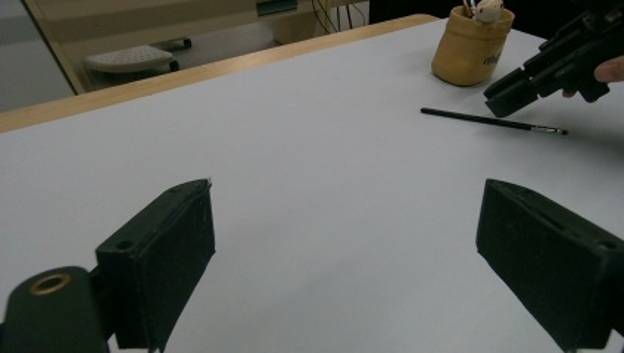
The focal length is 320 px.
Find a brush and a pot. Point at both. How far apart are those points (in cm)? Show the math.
Brush: pixel (493, 121), depth ~ 34.2 cm
Pot: pixel (471, 44), depth ~ 37.4 cm
Difference across the image ~ 9.6 cm
Depth difference = 37.4 - 34.2 = 3.2 cm
Distance = sqrt(difference across the image**2 + depth difference**2) = sqrt(9.6**2 + 3.2**2) = 10.1 cm
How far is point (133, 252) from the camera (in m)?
0.061
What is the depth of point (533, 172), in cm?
28.7
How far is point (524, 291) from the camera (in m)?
0.078
